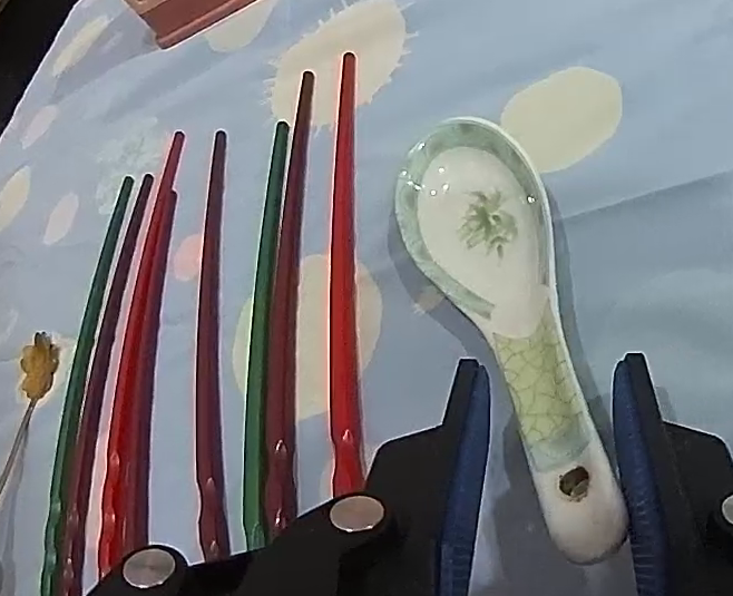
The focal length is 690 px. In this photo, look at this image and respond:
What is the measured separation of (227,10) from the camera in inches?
12.76

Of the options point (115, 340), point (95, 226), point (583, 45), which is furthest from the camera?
point (95, 226)

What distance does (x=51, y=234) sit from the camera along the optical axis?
32.8 centimetres

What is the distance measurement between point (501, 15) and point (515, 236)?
0.295 feet

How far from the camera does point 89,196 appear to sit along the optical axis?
31.9 centimetres

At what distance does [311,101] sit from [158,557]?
0.19 m

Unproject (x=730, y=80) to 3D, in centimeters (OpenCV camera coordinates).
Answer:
(8.9, -5.4, 14.8)

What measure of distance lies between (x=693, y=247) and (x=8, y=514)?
0.27 m

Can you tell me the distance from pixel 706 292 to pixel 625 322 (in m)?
0.02

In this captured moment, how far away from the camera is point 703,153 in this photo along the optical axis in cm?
14.5

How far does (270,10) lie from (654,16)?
0.609ft

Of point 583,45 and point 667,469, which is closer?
point 667,469

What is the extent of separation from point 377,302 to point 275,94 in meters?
0.12

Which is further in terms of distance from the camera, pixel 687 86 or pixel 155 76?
pixel 155 76

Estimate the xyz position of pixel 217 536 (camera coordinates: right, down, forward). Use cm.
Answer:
(-4.3, 6.5, 18.0)

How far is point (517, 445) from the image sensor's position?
14.3 centimetres

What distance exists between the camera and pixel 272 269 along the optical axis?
0.21m

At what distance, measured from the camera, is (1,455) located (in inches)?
10.72

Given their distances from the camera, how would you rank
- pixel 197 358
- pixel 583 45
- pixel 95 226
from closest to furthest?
1. pixel 583 45
2. pixel 197 358
3. pixel 95 226

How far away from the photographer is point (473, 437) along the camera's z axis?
4.03 inches

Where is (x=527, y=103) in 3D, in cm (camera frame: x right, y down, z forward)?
(4.4, -5.5, 18.4)

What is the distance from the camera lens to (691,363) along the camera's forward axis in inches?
5.03
